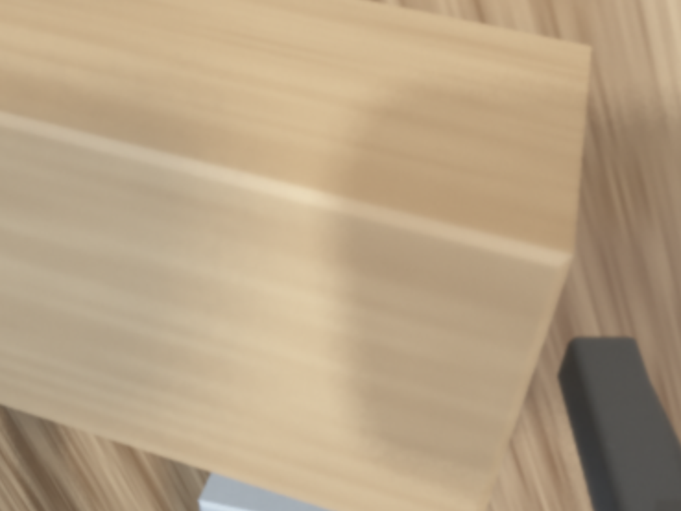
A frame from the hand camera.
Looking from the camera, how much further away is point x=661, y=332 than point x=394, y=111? 0.043 metres.
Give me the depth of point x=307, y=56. 0.111 metres.
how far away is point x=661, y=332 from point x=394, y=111 0.063 metres.
